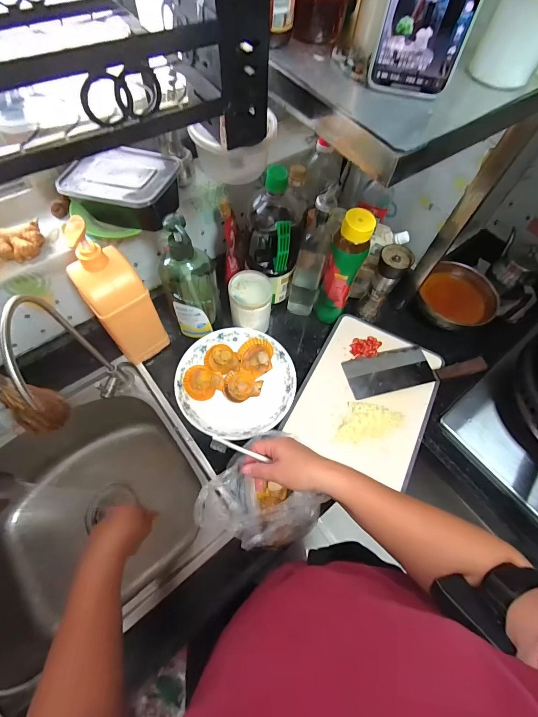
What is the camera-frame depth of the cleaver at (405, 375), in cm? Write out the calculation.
Edges: (349, 387), (481, 357)
Actual size across the line of sight ~ 27.2 cm
Size in pixels = sqrt((481 - 349)**2 + (387 - 357)**2) = 135 px
Focal length ~ 320 px
Depth = focal length * actual size / size in pixels = 320 * 27.2 / 135 = 64.5 cm
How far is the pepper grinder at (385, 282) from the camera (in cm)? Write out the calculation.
Edges: (402, 245), (365, 321)
Actual size across the line of sight ~ 17.1 cm
Size in pixels = sqrt((402 - 365)**2 + (321 - 245)**2) = 85 px
Depth = focal length * actual size / size in pixels = 320 * 17.1 / 85 = 64.4 cm
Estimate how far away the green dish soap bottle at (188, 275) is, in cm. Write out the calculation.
Edges: (166, 217), (211, 332)
Actual size across the line of sight ~ 21.6 cm
Size in pixels = sqrt((211 - 166)**2 + (332 - 217)**2) = 123 px
Depth = focal length * actual size / size in pixels = 320 * 21.6 / 123 = 56.2 cm
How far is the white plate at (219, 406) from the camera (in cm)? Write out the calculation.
Edges: (173, 383), (296, 383)
Actual size across the line of sight ~ 23.5 cm
Size in pixels = 296 - 173 = 123 px
Depth = focal length * actual size / size in pixels = 320 * 23.5 / 123 = 61.1 cm
